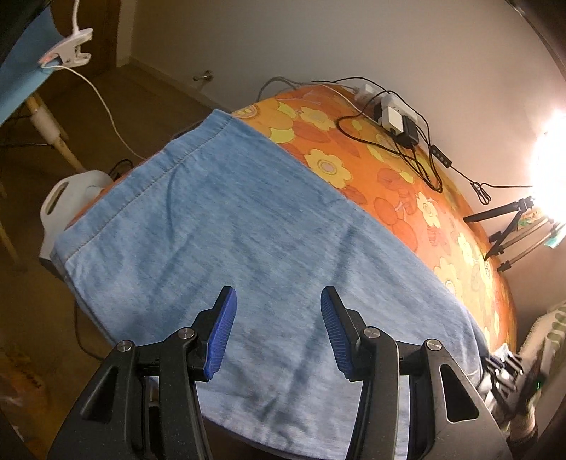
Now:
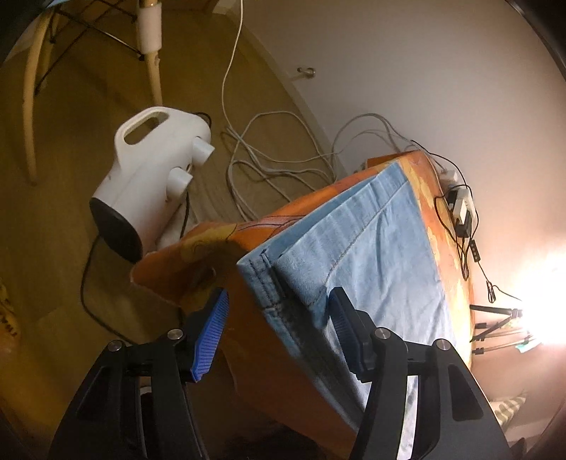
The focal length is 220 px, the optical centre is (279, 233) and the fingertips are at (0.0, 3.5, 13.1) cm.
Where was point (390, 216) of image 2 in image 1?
[194, 163]
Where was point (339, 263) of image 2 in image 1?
[103, 230]
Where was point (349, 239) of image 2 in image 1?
[117, 208]
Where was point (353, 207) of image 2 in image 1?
[131, 181]
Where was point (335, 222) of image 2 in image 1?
[106, 201]
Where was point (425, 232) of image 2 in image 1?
[291, 156]
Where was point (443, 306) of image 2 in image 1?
[362, 230]
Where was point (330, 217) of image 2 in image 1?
[101, 201]
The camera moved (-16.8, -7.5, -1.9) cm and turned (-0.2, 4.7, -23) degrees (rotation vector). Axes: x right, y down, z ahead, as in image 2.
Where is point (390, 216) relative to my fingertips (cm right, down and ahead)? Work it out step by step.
Match in image 1: (194, 163)
Lens distortion: too large to triangulate
Estimated depth ~ 19.4 cm
Right of the camera ~ 10.7 cm
Down from the camera ~ -1.7 cm
From the fingertips = (right, down, depth) - fingertips = (10.7, -1.7, 19.4) - (0.0, 3.5, 13.1) = (10.7, -5.2, 6.3) cm
Between the fingers? no
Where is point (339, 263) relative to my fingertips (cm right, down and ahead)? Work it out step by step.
Match in image 1: (103, 230)
Lens distortion: too large to triangulate
Estimated depth ~ 13.4 cm
Right of the camera ~ 3.8 cm
Down from the camera ~ 1.9 cm
From the fingertips = (right, down, depth) - fingertips = (3.8, 1.9, 13.4) - (0.0, 3.5, 13.1) = (3.8, -1.6, 0.3) cm
Between the fingers? maybe
